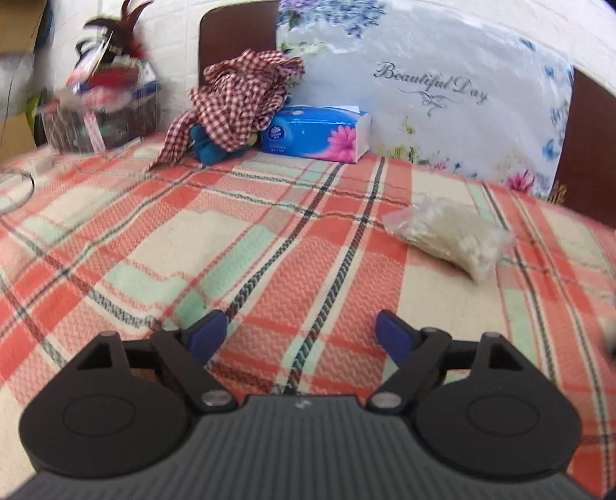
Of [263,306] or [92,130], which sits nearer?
[263,306]

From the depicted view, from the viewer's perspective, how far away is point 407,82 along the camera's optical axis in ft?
1.11

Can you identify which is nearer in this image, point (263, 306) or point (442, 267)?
point (263, 306)

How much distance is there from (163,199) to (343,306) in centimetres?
20.2

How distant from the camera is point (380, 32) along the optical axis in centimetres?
31.1

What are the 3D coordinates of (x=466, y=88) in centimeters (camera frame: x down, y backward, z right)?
(-22.8, -31.1, 23.6)

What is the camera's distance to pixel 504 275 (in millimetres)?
184

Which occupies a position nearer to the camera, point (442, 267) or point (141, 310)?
point (141, 310)

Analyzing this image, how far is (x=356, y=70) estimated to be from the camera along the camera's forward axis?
35.4 centimetres

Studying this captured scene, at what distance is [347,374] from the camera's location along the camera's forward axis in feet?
0.41

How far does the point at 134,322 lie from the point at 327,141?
295 mm

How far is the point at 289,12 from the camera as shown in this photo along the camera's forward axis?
330 mm

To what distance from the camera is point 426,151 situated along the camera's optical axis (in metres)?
0.39

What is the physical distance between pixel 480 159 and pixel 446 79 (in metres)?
0.13

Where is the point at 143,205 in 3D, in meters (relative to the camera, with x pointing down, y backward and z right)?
(-0.042, -0.245, -0.152)

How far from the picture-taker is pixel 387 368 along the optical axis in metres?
0.13

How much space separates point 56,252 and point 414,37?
0.49 metres

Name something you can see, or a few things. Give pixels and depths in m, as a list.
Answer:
- headboard [235,39]: 0.379 m
- woven plaid bed [192,246]: 0.197 m
- blue tissue pack [316,132]: 0.338 m
- crumpled red gingham cloth [239,103]: 0.291 m
